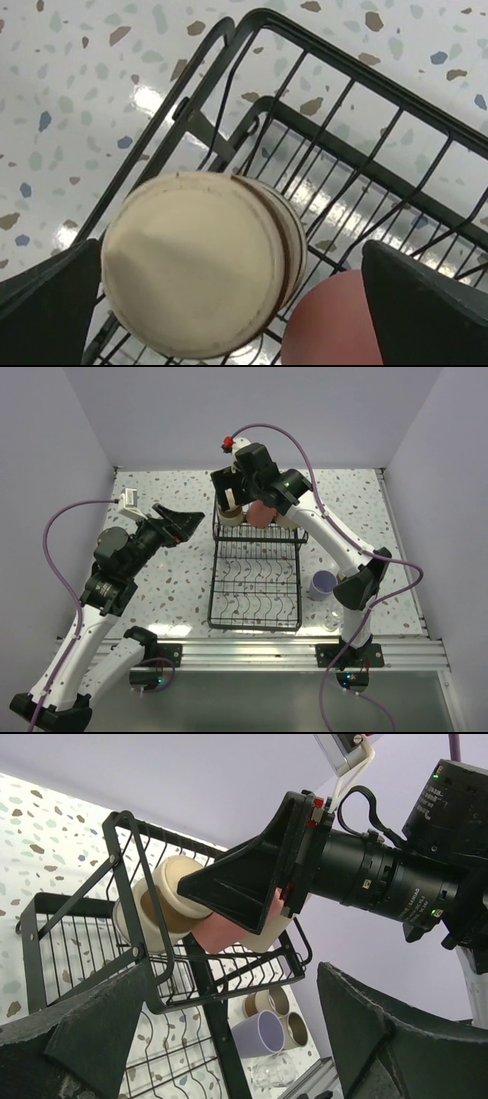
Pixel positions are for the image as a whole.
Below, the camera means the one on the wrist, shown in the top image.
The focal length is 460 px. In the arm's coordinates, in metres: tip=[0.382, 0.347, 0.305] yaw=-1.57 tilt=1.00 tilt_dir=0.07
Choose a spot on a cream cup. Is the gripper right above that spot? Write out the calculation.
Cream cup: pixel (196, 265)
Where the gripper would land: (230, 251)
Offset right in the image: about -0.012 m
Offset up in the image: about -0.005 m
Image right, in the arm's axes = (cos(yaw), sin(yaw)) = (cos(-1.57), sin(-1.57)) = (0.001, -1.000)
Image up, in the arm's axes = (-sin(yaw), cos(yaw)) = (1.000, 0.001)
Move = offset right * image right + offset up * image up = -0.012 * (0.001, -1.000) + (-0.005) * (1.000, 0.001) = (-0.005, 0.012) m
Goal = tip + move = (0.382, 0.347) + (-0.005, 0.012) = (0.377, 0.359) m
Length of the move = sqrt((-0.005)^2 + 0.012^2) = 0.013 m
Lined up (within 0.02 m)? 0.013 < 0.02, so yes
